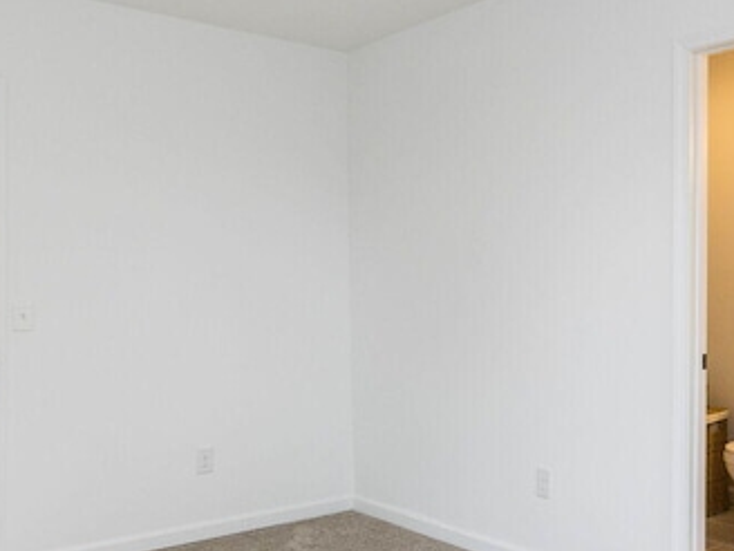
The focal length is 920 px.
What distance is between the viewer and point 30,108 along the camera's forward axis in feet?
13.1

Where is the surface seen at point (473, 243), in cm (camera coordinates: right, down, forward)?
(47, -14, 405)

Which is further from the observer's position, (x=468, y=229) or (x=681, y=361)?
(x=468, y=229)

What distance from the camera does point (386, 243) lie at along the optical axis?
15.1ft

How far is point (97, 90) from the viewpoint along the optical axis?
13.6 feet

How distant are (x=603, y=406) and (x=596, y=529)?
0.47 m

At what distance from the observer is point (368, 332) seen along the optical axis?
4723 millimetres

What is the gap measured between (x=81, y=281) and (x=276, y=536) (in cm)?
145

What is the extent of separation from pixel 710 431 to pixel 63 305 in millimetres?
3113

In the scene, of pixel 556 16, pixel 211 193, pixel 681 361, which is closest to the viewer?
pixel 681 361

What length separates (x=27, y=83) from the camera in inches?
157

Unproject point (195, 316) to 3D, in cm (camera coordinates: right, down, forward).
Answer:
(-78, 19, 439)

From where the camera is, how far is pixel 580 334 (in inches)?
138

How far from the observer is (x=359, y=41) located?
183 inches

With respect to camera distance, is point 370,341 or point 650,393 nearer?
point 650,393

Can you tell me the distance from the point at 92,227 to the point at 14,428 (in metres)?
0.89

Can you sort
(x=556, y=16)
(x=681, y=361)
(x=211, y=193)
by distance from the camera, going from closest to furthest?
(x=681, y=361)
(x=556, y=16)
(x=211, y=193)

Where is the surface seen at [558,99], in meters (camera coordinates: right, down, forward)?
(0.76, -0.70, 3.61)

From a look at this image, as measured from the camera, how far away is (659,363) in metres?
3.17

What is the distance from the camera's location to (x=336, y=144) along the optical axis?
4.85m

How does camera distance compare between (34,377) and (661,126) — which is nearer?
(661,126)

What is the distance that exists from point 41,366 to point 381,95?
2004 mm

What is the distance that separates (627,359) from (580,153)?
82cm
